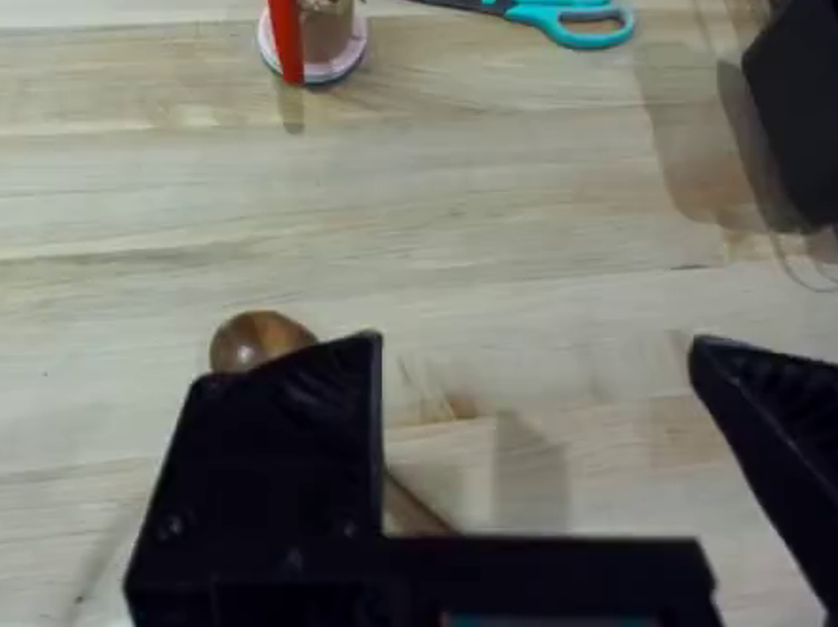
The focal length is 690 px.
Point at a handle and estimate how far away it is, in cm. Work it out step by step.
Position in the image: (544, 18)
Edge pixels: (532, 26), (633, 28)
Size in the image = √((633 − 532)² + (28 − 26)²) = 101 px
Actual size ≈ 8.1 cm
Distance from the camera = focal length × actual size / size in the image = 690 × 8.1 / 101 = 55.3 cm
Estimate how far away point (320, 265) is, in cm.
47.9
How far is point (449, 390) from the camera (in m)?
0.462
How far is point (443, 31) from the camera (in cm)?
55.1
